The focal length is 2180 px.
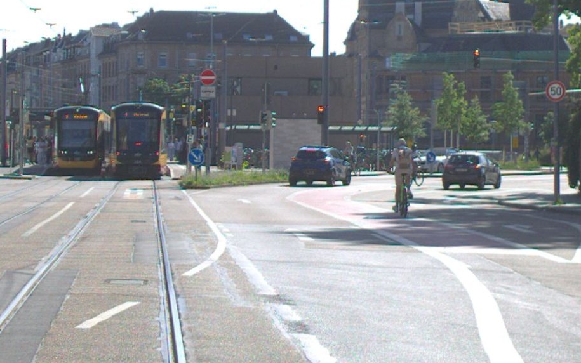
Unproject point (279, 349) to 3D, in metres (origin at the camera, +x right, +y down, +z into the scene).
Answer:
(-0.08, 1.25, 16.35)

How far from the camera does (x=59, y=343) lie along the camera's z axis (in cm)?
1648

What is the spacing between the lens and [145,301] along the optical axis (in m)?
20.9

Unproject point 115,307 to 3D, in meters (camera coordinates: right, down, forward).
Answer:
(-1.60, 1.14, 19.91)

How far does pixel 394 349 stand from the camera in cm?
1687

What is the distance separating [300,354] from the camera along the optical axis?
15974mm

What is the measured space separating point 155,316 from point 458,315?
335 centimetres

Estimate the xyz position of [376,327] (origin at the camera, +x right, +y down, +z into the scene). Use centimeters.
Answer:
(74, 126, 1879)

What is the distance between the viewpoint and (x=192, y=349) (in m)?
16.6

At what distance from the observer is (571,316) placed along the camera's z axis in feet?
70.4

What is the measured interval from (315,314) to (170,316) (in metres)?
1.49

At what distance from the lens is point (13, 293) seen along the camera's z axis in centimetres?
2148

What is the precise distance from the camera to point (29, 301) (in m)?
20.7

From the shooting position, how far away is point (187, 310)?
2020cm

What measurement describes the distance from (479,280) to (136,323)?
29.7ft
